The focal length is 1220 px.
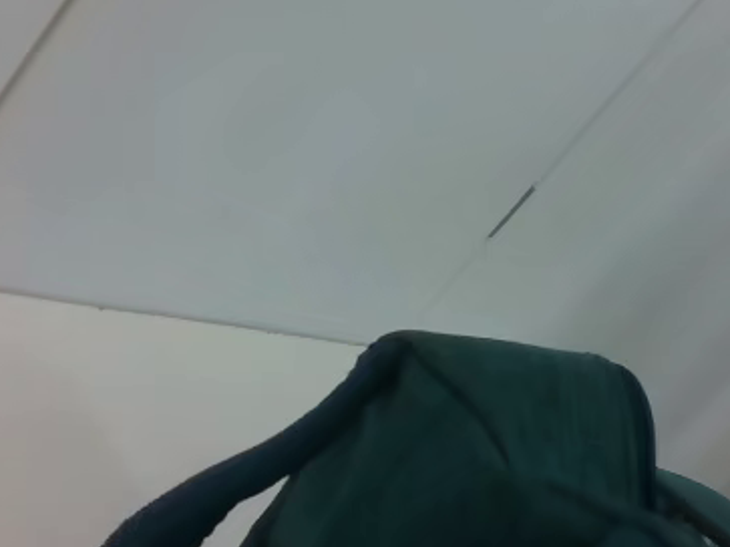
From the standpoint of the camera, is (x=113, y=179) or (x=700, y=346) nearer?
(x=113, y=179)

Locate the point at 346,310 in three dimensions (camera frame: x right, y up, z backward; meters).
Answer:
(-0.011, -0.023, -0.752)

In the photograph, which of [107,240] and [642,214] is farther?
[642,214]

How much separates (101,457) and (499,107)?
304mm

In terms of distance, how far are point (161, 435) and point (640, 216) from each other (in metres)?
0.47

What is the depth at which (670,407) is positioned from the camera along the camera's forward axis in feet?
4.33

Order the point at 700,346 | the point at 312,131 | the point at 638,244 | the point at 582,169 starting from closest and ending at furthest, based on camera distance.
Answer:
1. the point at 312,131
2. the point at 582,169
3. the point at 638,244
4. the point at 700,346

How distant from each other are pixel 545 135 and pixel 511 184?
0.04 meters

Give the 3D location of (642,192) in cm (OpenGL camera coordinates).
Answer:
(20.0, 5.9, -87.8)

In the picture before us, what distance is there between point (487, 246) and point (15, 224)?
0.35m

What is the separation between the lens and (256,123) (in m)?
0.57

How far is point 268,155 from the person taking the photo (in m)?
0.60

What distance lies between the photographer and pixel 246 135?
57.6 cm

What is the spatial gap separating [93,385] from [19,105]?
13.5cm

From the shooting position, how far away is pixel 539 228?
82.2 cm

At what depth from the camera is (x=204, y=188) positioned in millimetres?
586

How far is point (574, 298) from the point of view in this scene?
3.102 ft

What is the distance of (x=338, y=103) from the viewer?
0.60 metres

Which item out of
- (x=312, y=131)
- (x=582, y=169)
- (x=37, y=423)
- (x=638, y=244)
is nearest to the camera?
(x=37, y=423)

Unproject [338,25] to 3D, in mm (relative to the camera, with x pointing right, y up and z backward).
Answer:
(-12, 113, -558)

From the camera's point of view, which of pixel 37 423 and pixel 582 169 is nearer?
pixel 37 423

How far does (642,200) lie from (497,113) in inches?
9.31

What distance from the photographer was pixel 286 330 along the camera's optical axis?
728mm
